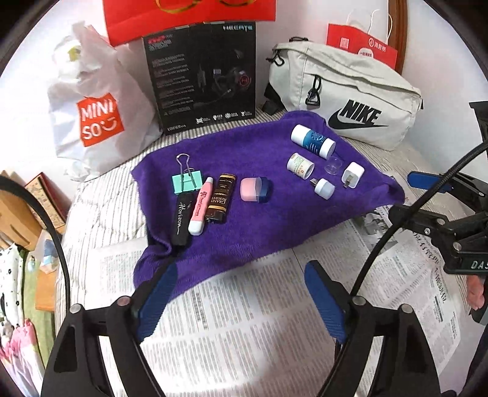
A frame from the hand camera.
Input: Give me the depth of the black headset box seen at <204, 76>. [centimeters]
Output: 28.8 centimeters
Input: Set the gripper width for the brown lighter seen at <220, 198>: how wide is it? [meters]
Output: 0.024 meters
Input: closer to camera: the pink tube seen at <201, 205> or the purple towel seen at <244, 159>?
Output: the pink tube
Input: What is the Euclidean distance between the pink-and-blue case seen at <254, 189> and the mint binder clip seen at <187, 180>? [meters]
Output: 0.096 meters
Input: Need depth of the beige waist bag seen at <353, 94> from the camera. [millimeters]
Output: 269 millimeters
